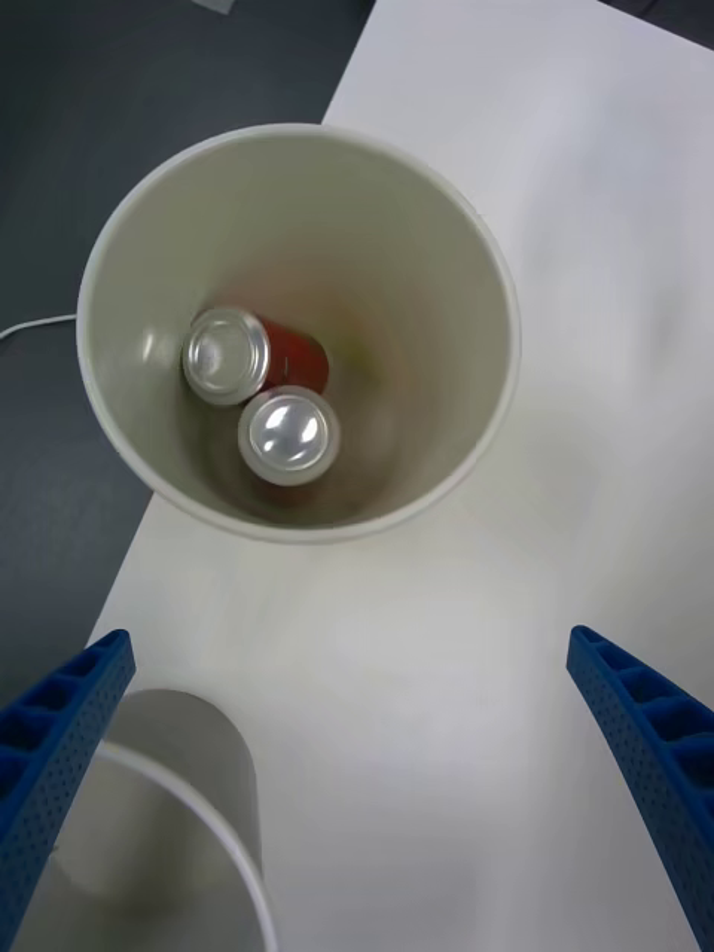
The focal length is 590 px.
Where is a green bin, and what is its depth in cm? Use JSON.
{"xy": [475, 284], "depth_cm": 31.4}
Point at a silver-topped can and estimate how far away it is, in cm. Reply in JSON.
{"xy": [290, 432], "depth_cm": 36.0}
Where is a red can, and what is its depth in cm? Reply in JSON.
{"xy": [240, 356], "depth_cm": 37.3}
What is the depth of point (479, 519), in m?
0.514
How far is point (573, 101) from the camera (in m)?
0.596
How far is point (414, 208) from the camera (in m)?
0.316
